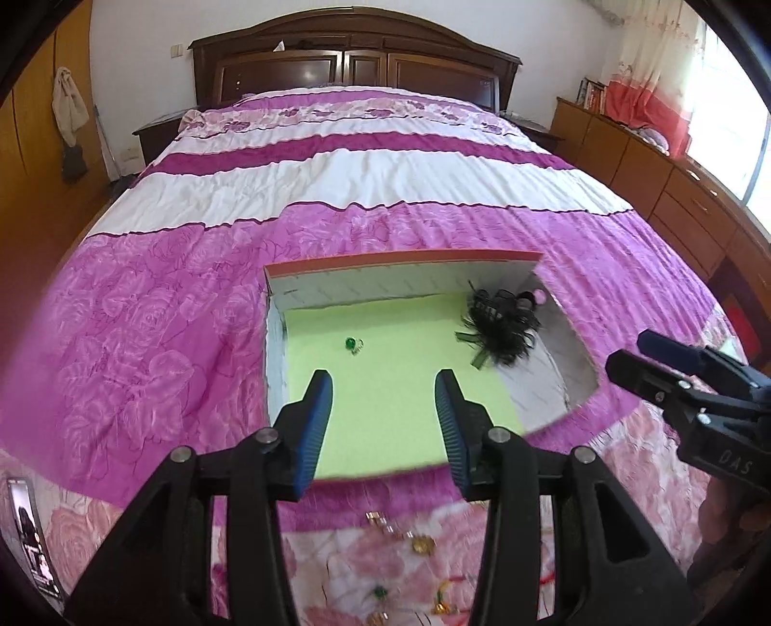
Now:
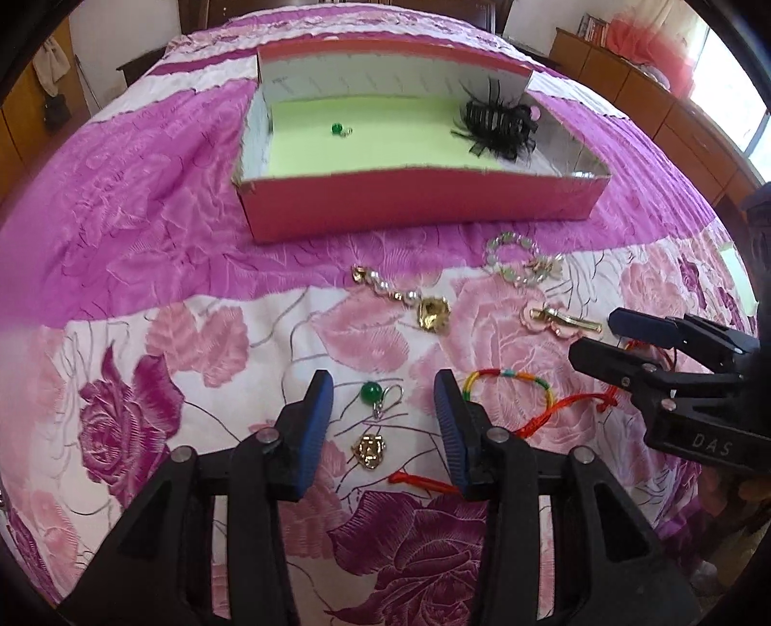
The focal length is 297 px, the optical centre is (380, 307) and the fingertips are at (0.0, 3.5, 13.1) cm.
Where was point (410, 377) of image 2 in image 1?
[404, 583]
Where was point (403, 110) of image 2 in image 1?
[412, 310]
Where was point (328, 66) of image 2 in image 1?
[338, 279]
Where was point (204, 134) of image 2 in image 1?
[221, 337]
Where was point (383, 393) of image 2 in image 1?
[387, 592]
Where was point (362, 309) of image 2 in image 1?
[374, 543]
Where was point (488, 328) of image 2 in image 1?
[462, 549]
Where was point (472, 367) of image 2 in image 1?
[446, 576]
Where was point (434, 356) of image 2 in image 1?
[422, 570]
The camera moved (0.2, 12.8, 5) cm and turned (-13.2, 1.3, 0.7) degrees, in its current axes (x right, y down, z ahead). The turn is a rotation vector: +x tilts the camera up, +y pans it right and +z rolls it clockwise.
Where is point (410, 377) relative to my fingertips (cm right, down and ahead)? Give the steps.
Match in image 1: (404, 583)
Lens distortion: too large to triangulate
Depth ≈ 13.4 cm
Right of the camera = (x − centre x) × depth ÷ focal length = (410 − 380) × 13.4 ÷ 297 = 1.4 cm
Down from the camera = (y − centre y) × depth ÷ focal length = (377 − 307) × 13.4 ÷ 297 = 3.2 cm
From the fingertips = (right, down, depth) − fingertips = (1.4, 3.2, 13.4) − (0.0, 3.5, 13.1) = (1.4, -0.3, 0.3) cm
Would the fingertips close on that exact spot? yes
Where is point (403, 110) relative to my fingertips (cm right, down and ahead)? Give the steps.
Match in image 1: (412, 310)
Lens distortion: too large to triangulate
Depth ≈ 24.4 cm
Right of the camera ≈ 2.2 cm
Down from the camera ≈ -19.4 cm
From the fingertips = (right, down, depth) − fingertips = (2.2, -19.4, 24.4) − (0.0, 3.5, 13.1) = (2.2, -22.9, 11.3) cm
Would the fingertips close on that exact spot? no
